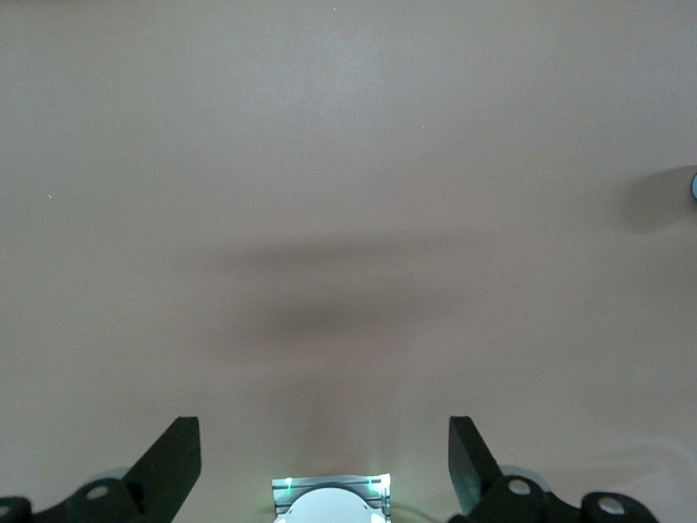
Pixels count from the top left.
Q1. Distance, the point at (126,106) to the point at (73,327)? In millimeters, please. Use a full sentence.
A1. A straight line from the point at (126,106) to the point at (73,327) would be 324 mm long.

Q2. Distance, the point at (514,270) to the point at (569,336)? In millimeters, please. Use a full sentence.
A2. A straight line from the point at (514,270) to the point at (569,336) would be 143 mm long.

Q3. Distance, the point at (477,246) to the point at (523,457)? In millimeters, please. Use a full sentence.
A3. A straight line from the point at (477,246) to the point at (523,457) would be 379 mm long.

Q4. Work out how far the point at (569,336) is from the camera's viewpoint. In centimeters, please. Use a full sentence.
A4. Measured from the camera, the point at (569,336) is 63.7 cm away.

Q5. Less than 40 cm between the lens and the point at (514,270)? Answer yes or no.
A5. no

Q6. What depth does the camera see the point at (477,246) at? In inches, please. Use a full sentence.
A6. Along the camera's viewing axis, the point at (477,246) is 23.3 in out.

